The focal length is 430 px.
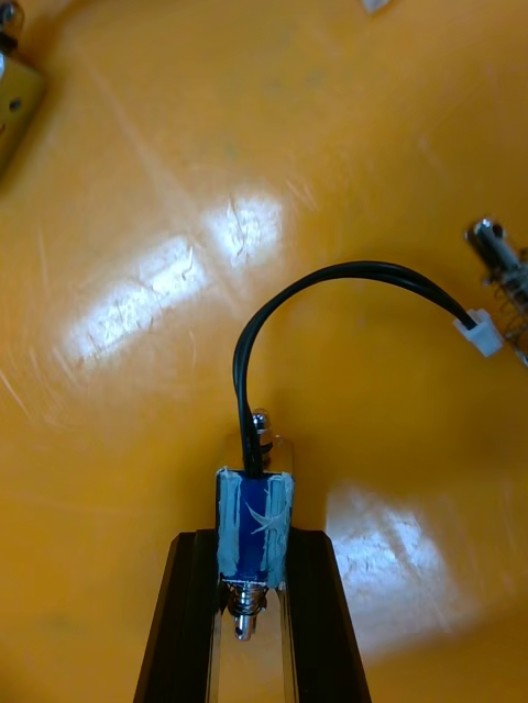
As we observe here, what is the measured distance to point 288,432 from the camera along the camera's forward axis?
0.322 ft

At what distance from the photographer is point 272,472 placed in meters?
0.088

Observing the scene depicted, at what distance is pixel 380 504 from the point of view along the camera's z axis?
0.328ft

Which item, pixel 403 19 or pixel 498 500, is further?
pixel 498 500

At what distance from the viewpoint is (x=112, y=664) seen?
127mm

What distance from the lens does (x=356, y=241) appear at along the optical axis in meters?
0.085

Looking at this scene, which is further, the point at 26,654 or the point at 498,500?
the point at 26,654

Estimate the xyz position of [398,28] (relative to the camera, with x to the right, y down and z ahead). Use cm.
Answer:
(2.5, -5.5, 7.5)

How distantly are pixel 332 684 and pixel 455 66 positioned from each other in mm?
103

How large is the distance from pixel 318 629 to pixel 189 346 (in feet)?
0.194

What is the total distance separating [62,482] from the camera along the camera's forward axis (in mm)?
112

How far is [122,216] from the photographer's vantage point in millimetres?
91

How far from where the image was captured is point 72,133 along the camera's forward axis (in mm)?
88

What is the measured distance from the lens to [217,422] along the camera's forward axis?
0.329 ft

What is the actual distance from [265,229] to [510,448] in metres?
0.070

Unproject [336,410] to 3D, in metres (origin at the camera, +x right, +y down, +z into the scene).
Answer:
(0.018, 0.015, 0.095)

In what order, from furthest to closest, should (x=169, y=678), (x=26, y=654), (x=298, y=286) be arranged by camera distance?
(x=26, y=654), (x=298, y=286), (x=169, y=678)

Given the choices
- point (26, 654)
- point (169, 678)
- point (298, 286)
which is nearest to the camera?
point (169, 678)

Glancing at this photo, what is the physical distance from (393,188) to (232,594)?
0.090 meters

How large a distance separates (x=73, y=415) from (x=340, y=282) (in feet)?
0.234

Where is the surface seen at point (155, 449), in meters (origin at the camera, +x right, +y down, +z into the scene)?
(-0.024, 0.026, 0.105)

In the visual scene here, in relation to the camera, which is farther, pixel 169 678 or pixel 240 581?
pixel 240 581

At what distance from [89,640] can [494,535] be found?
0.116 m
